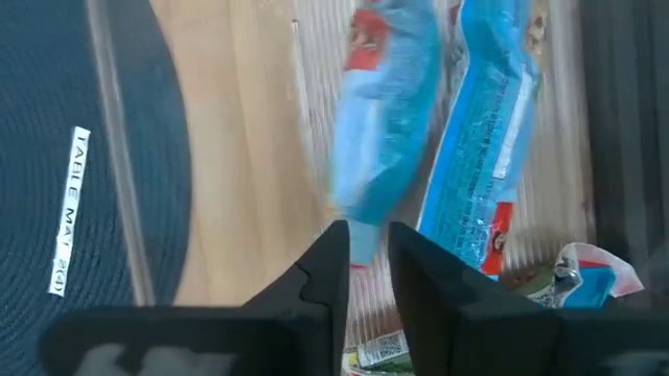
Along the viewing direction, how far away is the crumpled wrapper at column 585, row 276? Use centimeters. Roughly 12.6 cm
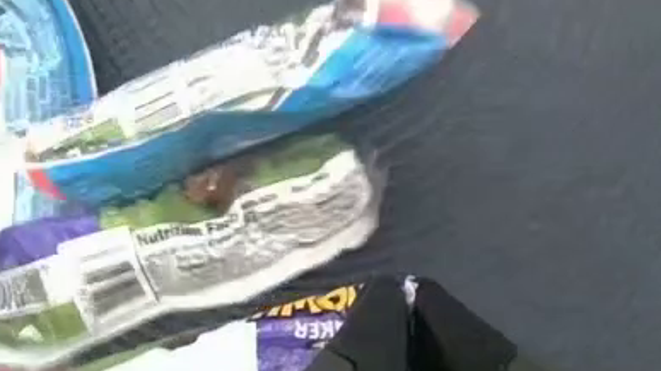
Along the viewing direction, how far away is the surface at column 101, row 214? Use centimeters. Roughly 15.2 cm
